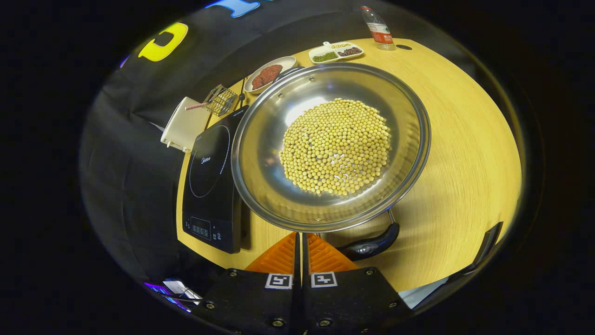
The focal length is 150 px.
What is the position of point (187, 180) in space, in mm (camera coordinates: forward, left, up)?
(378, 322, 4)

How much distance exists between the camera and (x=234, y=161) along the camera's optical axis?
0.695 feet

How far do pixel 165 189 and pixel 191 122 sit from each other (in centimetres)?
55.9

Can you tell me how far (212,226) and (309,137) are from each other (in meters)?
0.25

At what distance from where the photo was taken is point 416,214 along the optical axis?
14.3 cm

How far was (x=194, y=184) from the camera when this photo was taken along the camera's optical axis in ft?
1.11

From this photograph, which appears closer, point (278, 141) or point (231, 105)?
point (278, 141)

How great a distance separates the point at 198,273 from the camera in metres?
0.68

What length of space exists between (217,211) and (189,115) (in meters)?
0.49

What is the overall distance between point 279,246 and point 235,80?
787mm

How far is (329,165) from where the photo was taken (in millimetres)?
199

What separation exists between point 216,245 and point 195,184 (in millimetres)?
195

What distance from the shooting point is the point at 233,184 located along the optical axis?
24.8 centimetres

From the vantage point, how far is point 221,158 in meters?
0.29

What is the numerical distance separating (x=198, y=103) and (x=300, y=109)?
55.2 cm

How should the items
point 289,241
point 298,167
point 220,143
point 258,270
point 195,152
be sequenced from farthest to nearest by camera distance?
point 195,152
point 220,143
point 298,167
point 289,241
point 258,270

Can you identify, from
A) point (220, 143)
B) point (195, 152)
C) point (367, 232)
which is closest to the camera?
point (367, 232)

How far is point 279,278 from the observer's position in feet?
0.23

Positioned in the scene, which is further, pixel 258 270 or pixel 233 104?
pixel 233 104

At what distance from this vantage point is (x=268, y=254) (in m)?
0.10

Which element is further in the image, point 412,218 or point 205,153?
point 205,153

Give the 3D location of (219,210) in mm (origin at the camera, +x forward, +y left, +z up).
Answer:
(250, 136, -59)

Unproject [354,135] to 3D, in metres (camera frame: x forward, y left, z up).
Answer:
(0.187, -0.081, 0.071)
